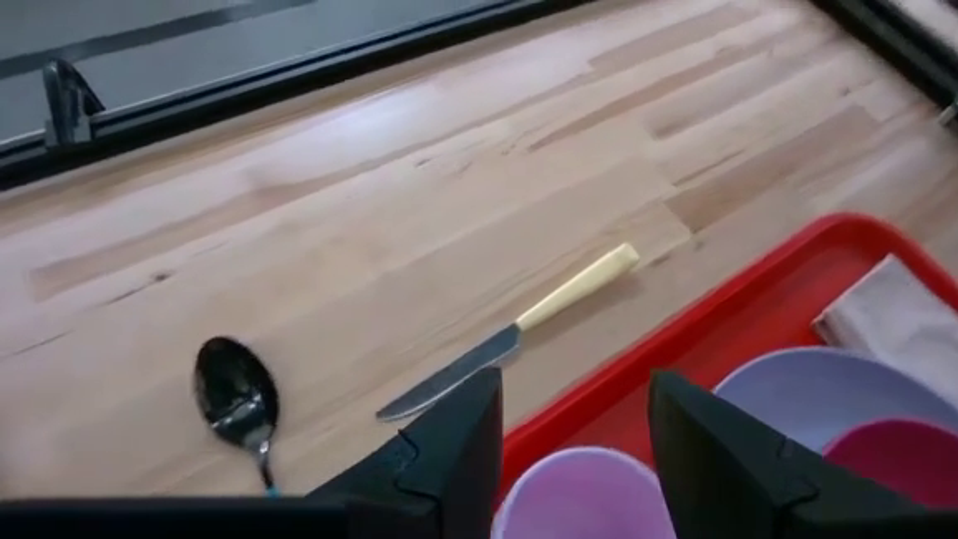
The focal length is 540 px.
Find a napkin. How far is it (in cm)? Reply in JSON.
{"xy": [889, 320], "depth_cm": 41.6}
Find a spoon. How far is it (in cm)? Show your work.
Location: (237, 397)
Endpoints: (203, 416), (277, 416)
Size in the image = 277 - 203 = 74 px
Real size ~ 4.0 cm
Distance = focal length * real size / size in the image = 540 * 4.0 / 74 = 29.2 cm
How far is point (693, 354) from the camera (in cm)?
38.8
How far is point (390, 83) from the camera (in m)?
0.465
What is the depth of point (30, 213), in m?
0.357
